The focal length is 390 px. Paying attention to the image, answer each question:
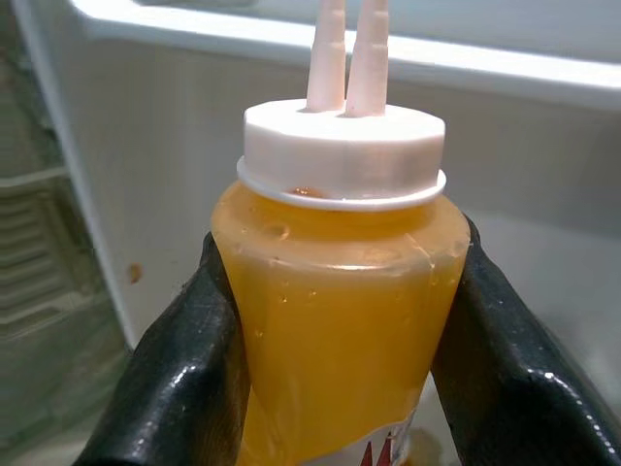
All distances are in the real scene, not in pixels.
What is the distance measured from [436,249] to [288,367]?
0.031m

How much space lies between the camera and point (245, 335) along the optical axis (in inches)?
2.60

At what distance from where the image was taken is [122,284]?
0.903 ft

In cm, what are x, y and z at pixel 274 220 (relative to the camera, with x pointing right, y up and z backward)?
(-0.5, 0.1, -6.2)

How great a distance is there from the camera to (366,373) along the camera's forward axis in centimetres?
6.6

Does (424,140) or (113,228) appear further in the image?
(113,228)

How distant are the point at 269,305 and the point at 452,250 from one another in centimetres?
3.1

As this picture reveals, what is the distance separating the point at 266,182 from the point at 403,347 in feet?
0.117

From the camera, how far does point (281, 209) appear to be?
62 millimetres

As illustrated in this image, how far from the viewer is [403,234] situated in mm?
61

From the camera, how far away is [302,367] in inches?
2.55

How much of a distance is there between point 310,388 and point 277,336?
0.041ft

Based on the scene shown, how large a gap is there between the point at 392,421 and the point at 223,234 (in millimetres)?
51

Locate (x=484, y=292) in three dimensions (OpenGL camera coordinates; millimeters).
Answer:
(29, -11, -63)

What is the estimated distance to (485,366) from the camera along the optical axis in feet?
0.193

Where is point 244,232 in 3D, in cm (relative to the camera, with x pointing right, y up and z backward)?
(-1.0, -0.1, -6.3)

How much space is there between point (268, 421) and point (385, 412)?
2.3cm

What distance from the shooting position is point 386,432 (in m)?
0.079

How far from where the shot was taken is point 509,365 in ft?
0.180

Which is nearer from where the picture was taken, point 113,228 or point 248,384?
point 248,384
